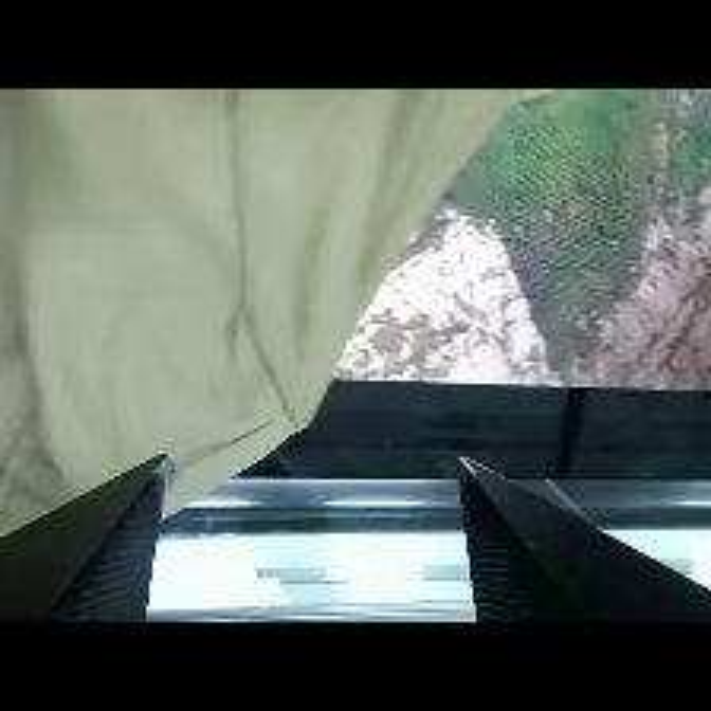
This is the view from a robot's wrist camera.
**Question:** depth from camera for the surface at (157, 312)
(in cm) Number only.
**Answer:** 25.7

**Question:** How far is the surface at (217, 287) located from the surface at (46, 503)? (in cm) Number only.
**Answer:** 10.3

**Question:** Tell me the distance from the camera to the surface at (452, 385). (in cm) Number only.
**Answer:** 28.5

**Question:** Calculate the distance from the surface at (42, 338) to the surface at (452, 385). (in cm) Number only.
**Answer:** 15.3

